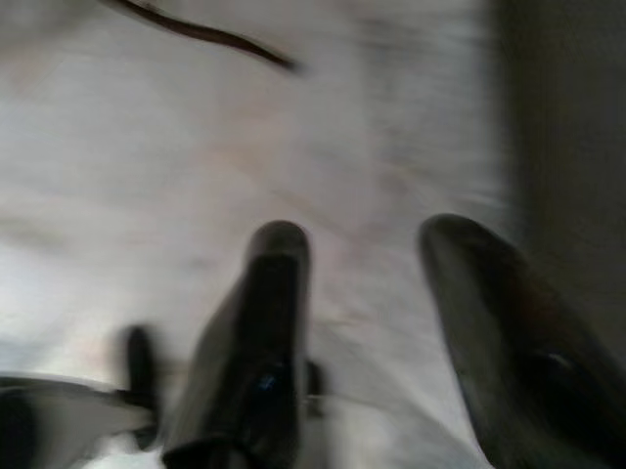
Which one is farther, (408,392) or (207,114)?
(207,114)

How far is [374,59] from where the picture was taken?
0.81 metres

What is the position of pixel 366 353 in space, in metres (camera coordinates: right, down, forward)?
(0.087, 0.200, 0.654)

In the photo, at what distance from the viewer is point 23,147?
79.2cm

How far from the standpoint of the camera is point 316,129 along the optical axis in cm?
79.0

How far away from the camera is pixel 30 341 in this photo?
0.64 m

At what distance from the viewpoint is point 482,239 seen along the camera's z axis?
82 mm

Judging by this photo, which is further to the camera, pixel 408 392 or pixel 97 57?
pixel 97 57

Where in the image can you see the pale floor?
(196,127)

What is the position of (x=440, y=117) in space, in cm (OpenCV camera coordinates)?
(25.6, -23.1, 79.7)

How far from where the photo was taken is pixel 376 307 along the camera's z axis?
2.186ft

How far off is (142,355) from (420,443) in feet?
1.54

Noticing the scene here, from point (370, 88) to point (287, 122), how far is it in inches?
7.21

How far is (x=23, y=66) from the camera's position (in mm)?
818

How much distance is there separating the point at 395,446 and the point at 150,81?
2.688 ft

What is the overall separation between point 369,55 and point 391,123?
15.2 centimetres

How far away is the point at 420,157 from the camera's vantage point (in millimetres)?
786
